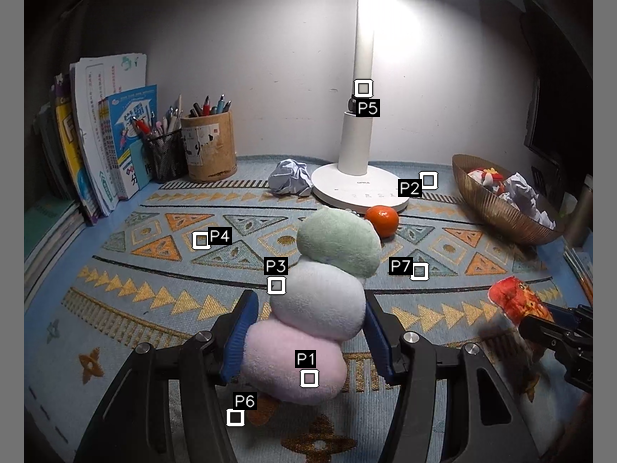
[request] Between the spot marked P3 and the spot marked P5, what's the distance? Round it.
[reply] 31cm.
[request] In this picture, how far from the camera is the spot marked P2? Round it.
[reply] 39cm.
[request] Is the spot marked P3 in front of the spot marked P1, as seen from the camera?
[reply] Nope.
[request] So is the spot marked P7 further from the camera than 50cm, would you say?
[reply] Nope.
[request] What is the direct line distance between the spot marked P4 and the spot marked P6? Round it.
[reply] 19cm.
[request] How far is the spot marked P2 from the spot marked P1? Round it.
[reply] 44cm.
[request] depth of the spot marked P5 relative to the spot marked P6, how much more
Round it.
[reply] 16cm.
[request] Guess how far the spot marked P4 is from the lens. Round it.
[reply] 23cm.
